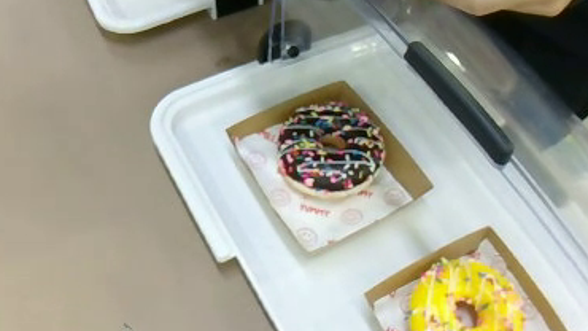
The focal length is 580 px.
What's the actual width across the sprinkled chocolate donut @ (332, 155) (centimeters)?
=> Approximately 9.1 centimeters.
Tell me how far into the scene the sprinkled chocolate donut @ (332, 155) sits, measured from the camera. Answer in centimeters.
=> It's 48.6 centimeters away.
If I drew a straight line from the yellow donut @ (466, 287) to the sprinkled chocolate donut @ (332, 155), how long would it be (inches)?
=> Estimated: 6.2 inches.
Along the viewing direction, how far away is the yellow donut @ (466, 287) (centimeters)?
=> It's about 42.8 centimeters away.
